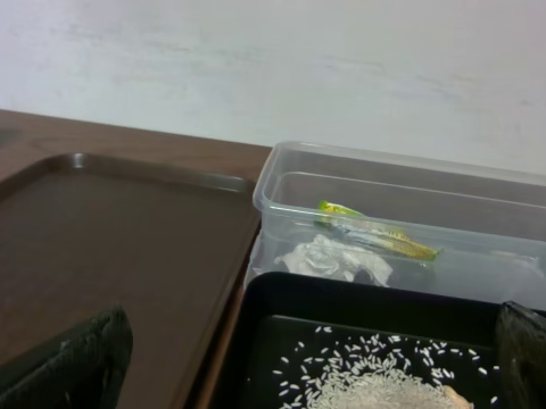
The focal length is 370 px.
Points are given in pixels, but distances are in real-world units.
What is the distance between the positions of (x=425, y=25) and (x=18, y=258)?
54.3 centimetres

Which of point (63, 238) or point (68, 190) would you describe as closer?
point (63, 238)

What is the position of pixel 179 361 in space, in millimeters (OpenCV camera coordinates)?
(-67, 113, 272)

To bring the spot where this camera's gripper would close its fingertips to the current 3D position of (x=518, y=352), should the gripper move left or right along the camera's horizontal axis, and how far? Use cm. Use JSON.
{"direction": "right", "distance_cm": 4.5}

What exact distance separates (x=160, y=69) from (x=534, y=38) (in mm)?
537

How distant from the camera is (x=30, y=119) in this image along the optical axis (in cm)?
64.5

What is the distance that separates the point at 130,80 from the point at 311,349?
1.678 ft

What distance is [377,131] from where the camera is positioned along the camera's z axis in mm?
567

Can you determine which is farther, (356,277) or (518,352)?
(356,277)

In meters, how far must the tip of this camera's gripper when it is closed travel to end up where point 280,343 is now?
0.210

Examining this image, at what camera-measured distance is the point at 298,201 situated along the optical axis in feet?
1.262

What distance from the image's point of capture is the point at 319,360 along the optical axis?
0.912ft

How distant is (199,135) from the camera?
628 mm

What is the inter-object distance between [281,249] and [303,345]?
0.085 meters

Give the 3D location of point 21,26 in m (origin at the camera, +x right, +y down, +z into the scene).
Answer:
(-0.381, -0.271, 0.592)

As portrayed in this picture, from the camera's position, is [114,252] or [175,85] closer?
[114,252]

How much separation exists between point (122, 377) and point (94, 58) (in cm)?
61.5

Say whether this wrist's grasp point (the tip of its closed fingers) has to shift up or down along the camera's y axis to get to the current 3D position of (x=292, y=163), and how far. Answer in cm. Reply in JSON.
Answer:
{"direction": "up", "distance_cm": 7.6}

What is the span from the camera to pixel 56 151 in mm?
551

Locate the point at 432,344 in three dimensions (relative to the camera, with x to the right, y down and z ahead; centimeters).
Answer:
(13.0, 11.4, 28.9)

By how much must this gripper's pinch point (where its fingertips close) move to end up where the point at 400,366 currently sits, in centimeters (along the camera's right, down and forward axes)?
(8.9, 8.9, 17.8)

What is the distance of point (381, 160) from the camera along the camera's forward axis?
36.4 centimetres

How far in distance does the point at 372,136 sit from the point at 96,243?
1.347 feet

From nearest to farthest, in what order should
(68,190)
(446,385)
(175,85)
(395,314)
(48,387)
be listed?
1. (48,387)
2. (446,385)
3. (395,314)
4. (68,190)
5. (175,85)

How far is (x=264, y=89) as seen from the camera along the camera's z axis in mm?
569

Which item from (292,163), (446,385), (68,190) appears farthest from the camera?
(68,190)

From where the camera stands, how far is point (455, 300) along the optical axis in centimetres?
27.4
